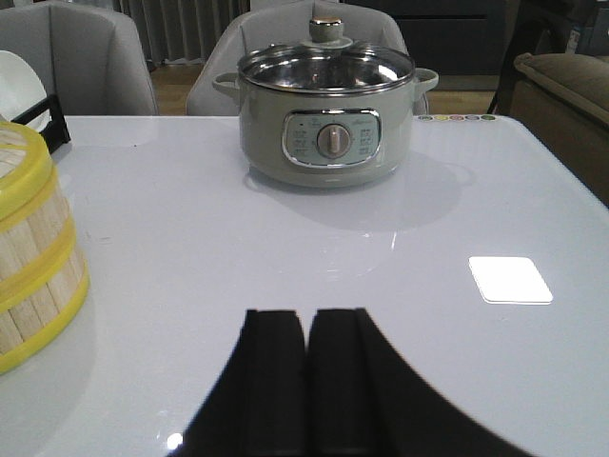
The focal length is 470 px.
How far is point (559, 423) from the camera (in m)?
0.345
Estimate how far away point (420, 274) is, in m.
0.483
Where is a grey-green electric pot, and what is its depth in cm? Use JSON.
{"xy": [329, 129], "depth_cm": 55.2}
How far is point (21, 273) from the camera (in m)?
0.372
